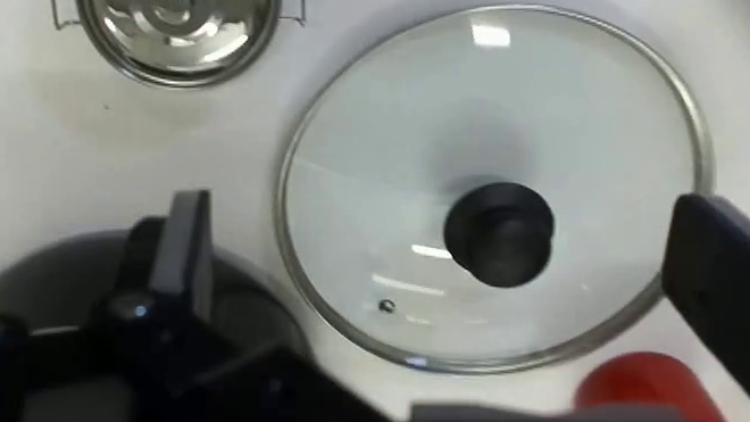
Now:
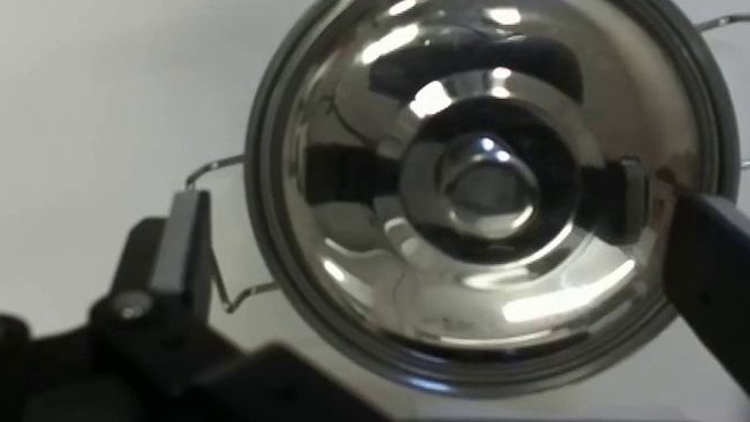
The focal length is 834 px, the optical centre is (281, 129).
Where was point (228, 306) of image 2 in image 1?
[69, 32]
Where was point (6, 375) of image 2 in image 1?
on the gripper
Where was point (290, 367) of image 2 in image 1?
on the gripper
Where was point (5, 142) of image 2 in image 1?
out of view
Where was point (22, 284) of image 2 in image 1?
out of view
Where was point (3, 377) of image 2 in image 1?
on the gripper
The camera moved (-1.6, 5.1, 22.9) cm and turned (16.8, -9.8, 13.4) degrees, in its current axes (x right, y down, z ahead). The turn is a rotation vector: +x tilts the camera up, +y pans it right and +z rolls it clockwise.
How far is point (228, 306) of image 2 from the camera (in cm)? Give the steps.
In image 1: (69, 32)
Lens distortion: small
Corrected for the turn = (69, 32) rotated by (-16.8, 9.8, -13.4) degrees = (226, 311)
Parallax in y = 311 - 306 = 5 px, too small to triangulate
Depth ≈ 22.8 cm
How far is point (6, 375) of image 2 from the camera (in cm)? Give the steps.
In image 1: it moves with the camera, so can't triangulate
Depth ≈ 9.9 cm
